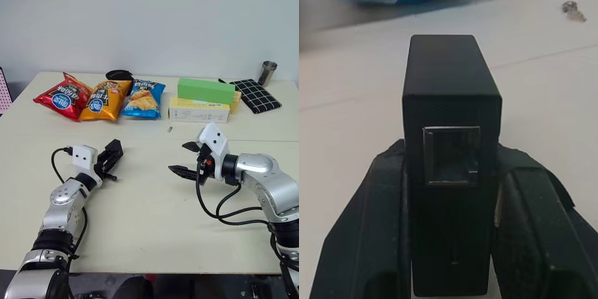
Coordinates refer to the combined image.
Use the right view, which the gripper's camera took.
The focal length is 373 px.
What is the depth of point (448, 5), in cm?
28.7
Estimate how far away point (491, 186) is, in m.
0.08
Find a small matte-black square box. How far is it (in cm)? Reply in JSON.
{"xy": [450, 126], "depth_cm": 7.7}
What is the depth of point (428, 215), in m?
0.08
